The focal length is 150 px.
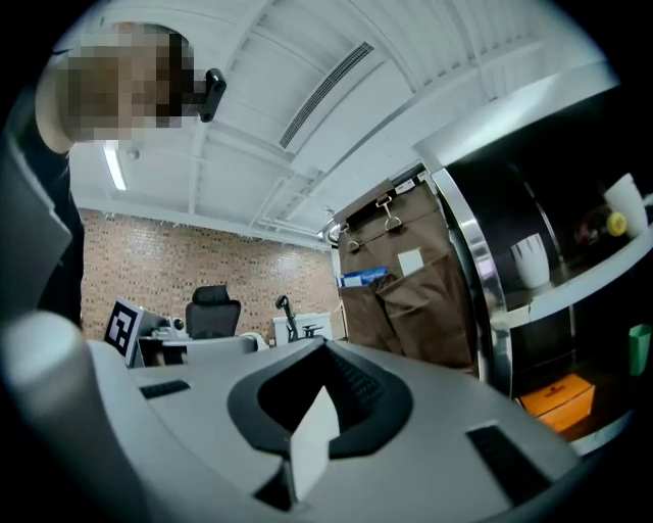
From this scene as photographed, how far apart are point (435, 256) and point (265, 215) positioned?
299.5cm

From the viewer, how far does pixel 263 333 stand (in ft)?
8.449

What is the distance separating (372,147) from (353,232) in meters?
2.197

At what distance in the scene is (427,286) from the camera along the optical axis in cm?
18.3

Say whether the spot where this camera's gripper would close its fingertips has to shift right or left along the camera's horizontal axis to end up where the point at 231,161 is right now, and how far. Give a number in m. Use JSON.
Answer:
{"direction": "left", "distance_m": 1.370}

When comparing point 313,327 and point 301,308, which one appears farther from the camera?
point 301,308

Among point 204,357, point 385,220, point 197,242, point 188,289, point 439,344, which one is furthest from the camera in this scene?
point 197,242

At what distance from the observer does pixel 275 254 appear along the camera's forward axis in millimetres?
3117

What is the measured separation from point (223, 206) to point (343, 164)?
2.236 meters

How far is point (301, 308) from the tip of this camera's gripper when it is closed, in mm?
3199

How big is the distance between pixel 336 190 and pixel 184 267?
9.714ft

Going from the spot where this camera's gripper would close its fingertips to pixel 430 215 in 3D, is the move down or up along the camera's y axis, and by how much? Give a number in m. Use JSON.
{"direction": "up", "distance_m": 0.133}

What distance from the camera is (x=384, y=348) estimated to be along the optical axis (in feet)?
0.862

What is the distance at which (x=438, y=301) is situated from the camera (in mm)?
173

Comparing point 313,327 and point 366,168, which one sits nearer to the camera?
point 366,168

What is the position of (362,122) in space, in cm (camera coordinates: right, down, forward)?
(38.9, -151.0, 132.0)

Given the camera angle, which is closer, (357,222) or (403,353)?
(403,353)

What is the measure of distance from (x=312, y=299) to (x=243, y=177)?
268.7cm

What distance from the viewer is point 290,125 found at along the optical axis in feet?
4.232

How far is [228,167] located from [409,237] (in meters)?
2.624

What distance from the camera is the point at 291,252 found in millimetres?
3327

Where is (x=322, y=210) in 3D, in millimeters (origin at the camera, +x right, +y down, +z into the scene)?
(-81, -996, 2989)

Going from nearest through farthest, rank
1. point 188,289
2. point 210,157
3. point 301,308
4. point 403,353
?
point 403,353 → point 210,157 → point 188,289 → point 301,308

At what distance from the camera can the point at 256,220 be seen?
2859 mm

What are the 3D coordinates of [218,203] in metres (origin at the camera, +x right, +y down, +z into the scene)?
(-1.968, -1.039, 2.378)

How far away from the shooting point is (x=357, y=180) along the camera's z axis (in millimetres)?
2398

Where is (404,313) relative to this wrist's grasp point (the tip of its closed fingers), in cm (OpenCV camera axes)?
(11.9, 2.3, 9.7)
